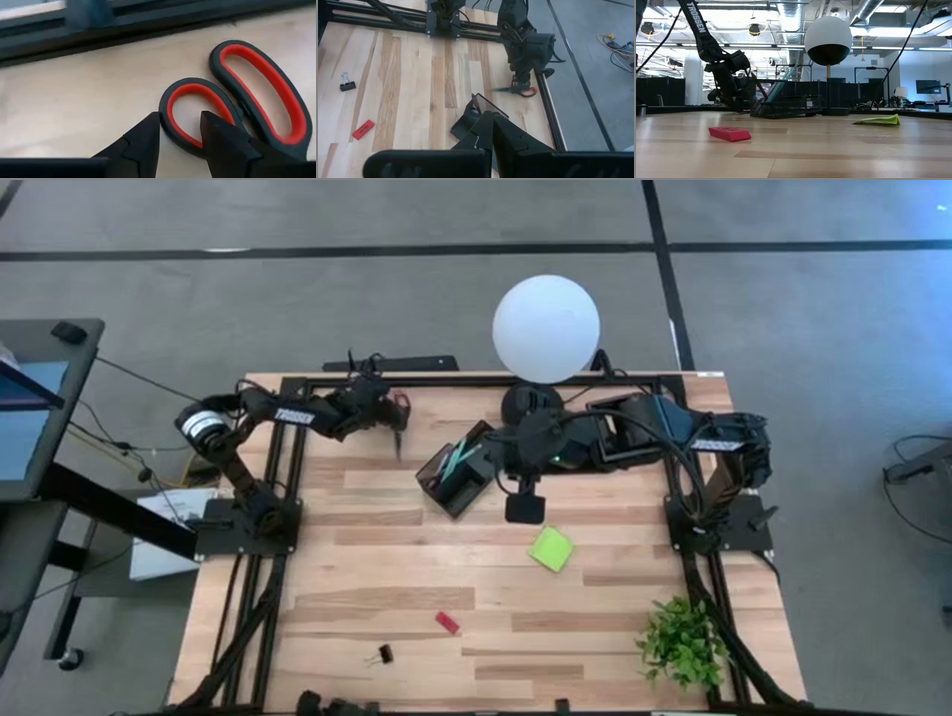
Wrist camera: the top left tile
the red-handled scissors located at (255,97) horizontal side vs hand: right
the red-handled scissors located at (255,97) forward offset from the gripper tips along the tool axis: 0.2 in
